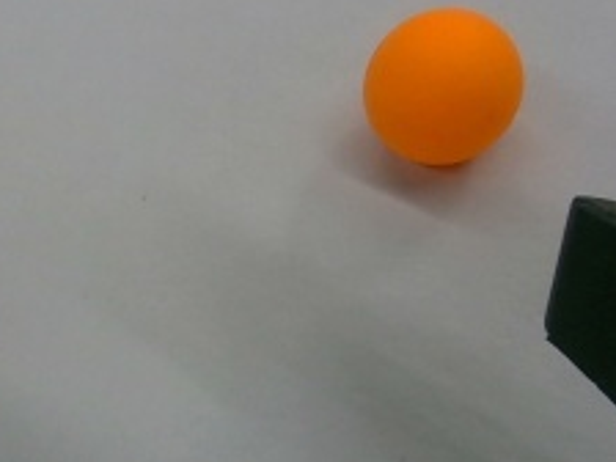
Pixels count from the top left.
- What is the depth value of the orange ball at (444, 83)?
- Approximately 0.153 m.
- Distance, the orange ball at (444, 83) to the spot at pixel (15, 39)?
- About 0.163 m.
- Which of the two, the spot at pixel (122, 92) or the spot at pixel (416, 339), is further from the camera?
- The farther one is the spot at pixel (122, 92).
